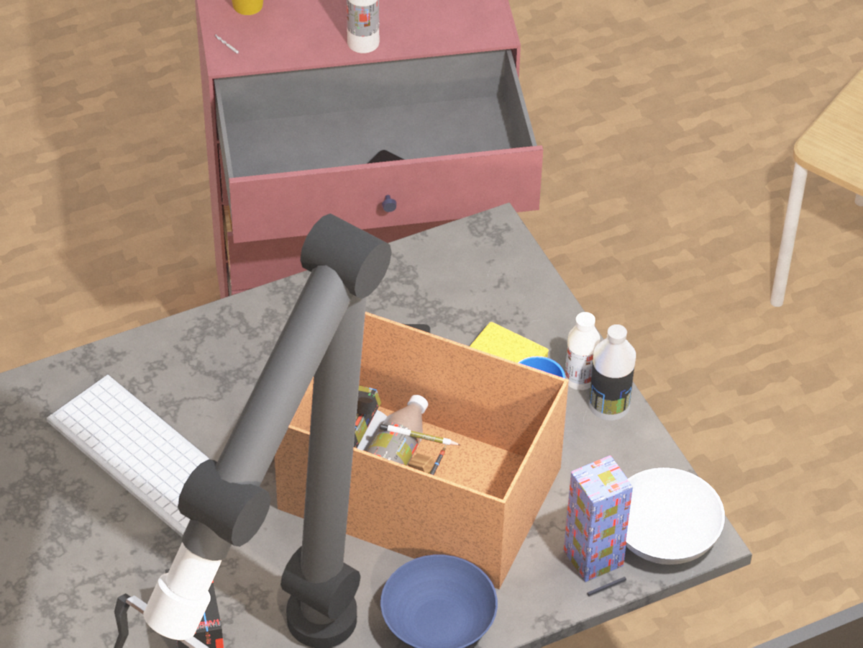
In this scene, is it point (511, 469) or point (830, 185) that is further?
point (830, 185)

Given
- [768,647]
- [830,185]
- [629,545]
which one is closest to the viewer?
[768,647]

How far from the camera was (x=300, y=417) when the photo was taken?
370.9 cm

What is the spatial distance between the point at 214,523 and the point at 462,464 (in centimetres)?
85.1

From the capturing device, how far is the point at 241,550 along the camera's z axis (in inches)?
146.11

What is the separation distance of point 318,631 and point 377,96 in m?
1.350

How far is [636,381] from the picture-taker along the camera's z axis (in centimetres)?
504.0

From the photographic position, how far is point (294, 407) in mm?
3076

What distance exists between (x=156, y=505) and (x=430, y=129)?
1131 millimetres

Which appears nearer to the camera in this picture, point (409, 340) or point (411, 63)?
point (409, 340)

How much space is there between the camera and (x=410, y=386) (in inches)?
150.80

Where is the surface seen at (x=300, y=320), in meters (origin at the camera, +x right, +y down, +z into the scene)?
(-0.169, -0.004, 3.072)

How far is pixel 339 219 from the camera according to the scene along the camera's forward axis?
3106mm

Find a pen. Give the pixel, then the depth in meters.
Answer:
[418, 435], 3.730 meters

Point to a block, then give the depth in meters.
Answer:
(421, 463), 3.742 meters

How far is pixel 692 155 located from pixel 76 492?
85.55 inches

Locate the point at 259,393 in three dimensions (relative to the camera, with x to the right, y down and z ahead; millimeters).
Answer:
(-222, 90, 3067)

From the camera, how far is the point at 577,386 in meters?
3.930

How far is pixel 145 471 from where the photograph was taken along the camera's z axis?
3.790 meters
